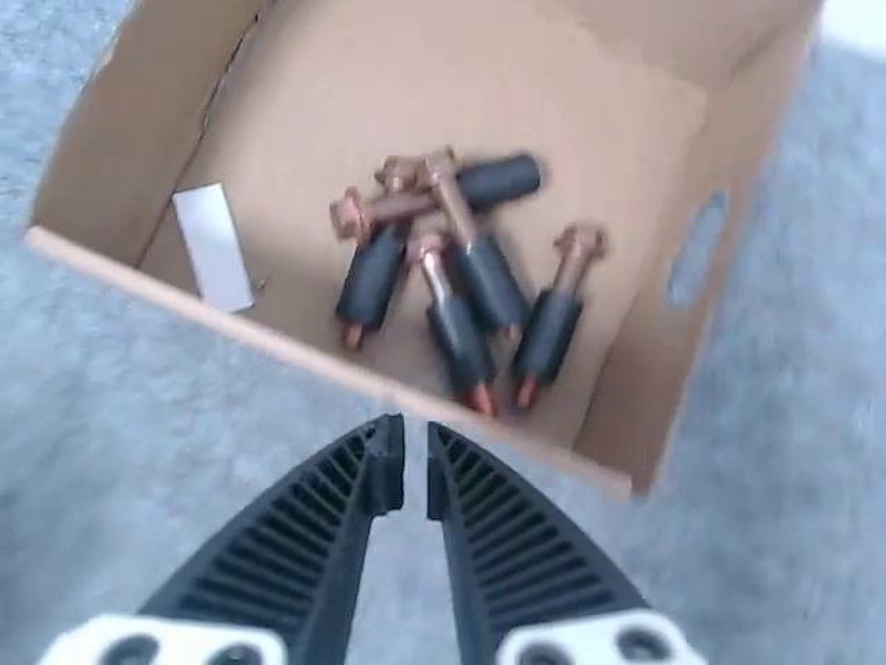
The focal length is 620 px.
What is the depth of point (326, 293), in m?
0.243
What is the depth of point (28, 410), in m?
0.229
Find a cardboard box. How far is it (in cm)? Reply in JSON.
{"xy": [647, 103], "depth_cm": 27.0}
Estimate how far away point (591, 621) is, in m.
0.078
